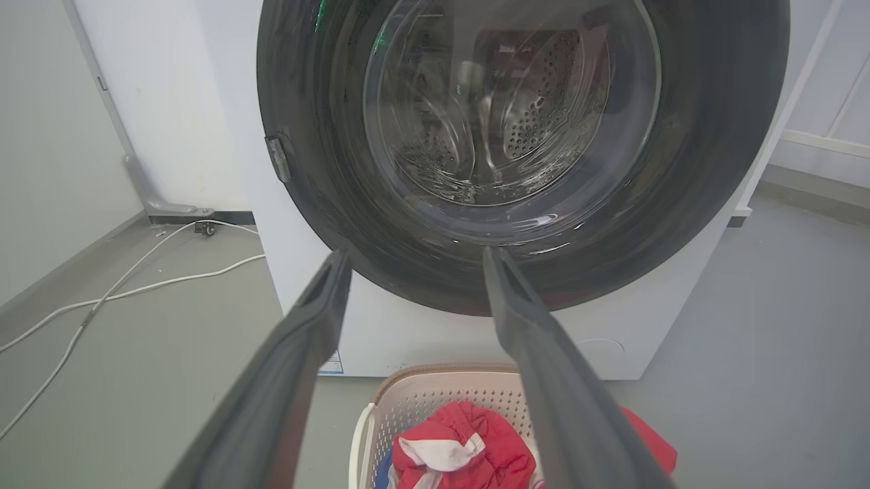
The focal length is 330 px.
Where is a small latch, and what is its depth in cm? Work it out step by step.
Position in the image: (277, 157)
Edges: (271, 137), (286, 182)
Size in pixels = sqrt((286 - 271)^2 + (182 - 137)^2) = 47 px
Physical size: about 4.7 cm
Distance = focal length * physical size / size in pixels = 330 * 4.7 / 47 = 33.0 cm
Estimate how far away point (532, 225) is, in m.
0.432
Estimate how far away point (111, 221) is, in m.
0.936
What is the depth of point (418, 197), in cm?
43.1
